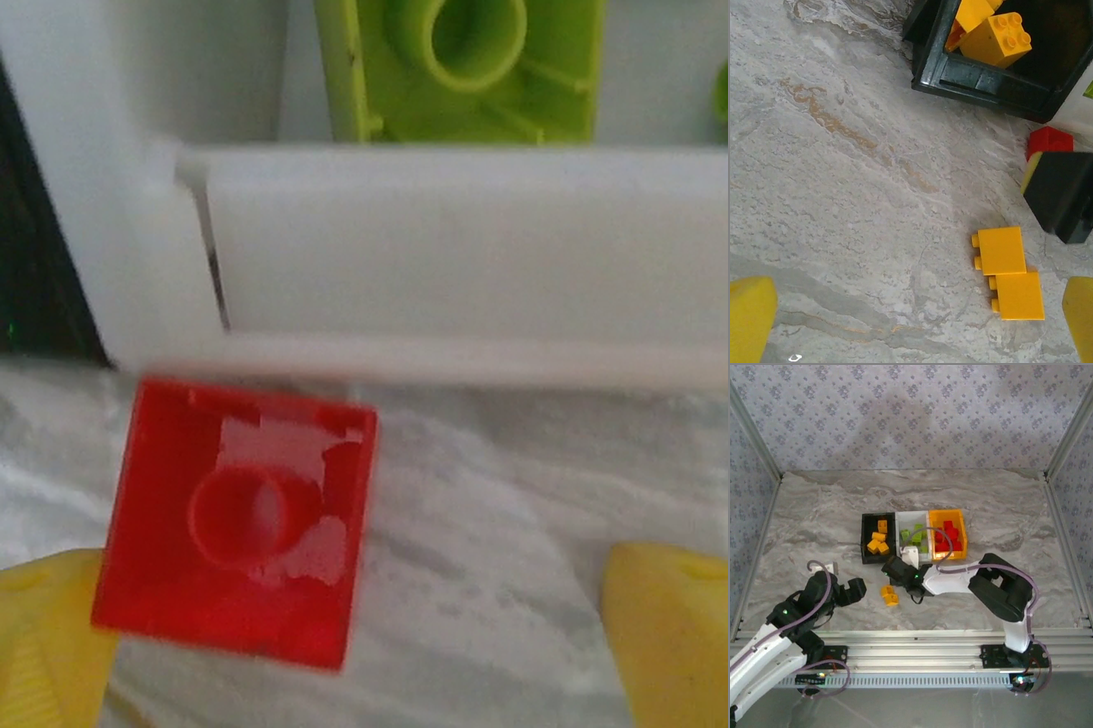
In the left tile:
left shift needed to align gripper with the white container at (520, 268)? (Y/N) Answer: N.
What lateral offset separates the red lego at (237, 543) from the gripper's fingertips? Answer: About 1.6cm to the left, I think.
